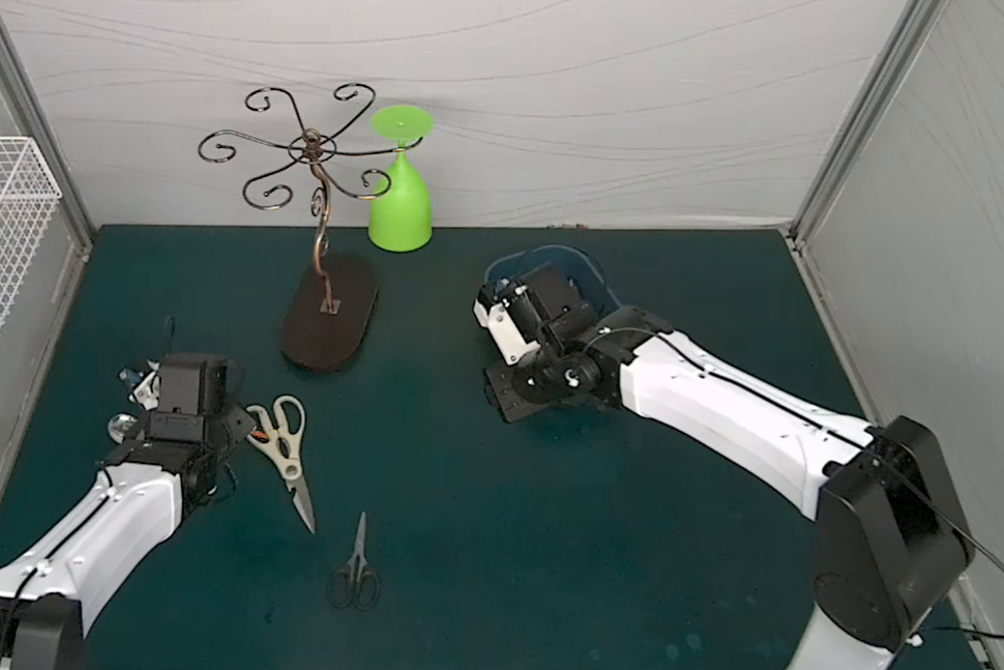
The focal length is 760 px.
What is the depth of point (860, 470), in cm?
50.6
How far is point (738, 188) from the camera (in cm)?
120.8
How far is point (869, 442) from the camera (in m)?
0.498
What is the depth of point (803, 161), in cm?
117.5
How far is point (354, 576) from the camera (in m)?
0.879
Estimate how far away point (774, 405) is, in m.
0.539
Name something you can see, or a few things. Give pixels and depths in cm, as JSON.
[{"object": "green plastic goblet", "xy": [402, 203], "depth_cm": 94.5}, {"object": "copper cup holder stand", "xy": [328, 322], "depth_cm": 110.8}, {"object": "small black scissors", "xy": [353, 582], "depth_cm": 87.2}]
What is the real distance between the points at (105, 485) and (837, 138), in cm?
109.6
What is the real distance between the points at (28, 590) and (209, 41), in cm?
76.9
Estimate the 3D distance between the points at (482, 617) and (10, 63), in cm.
92.0
